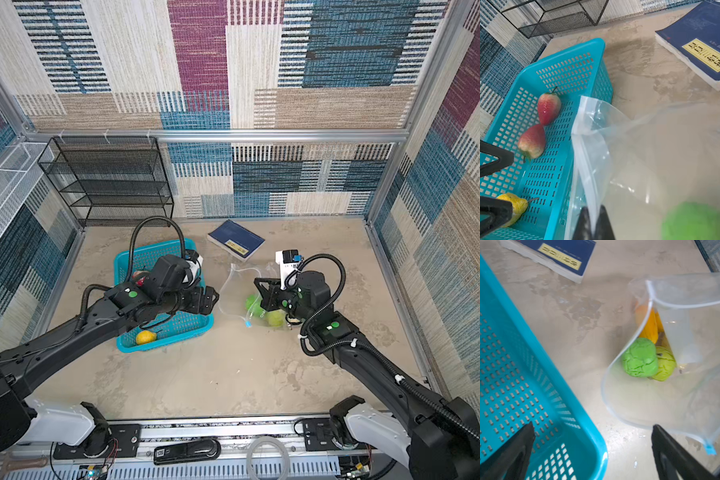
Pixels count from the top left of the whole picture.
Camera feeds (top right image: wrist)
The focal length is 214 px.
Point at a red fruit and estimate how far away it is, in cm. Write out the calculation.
Position in the image: (532, 141)
Endpoints: (518, 144), (545, 140)
Size in the image = √((545 - 518)² + (144 - 140)²) = 27 px
Actual size ≈ 5.9 cm
Distance = focal length × actual size / size in the image = 214 × 5.9 / 27 = 46.8 cm
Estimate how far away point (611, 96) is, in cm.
44.4
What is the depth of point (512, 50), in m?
0.799
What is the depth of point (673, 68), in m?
0.404
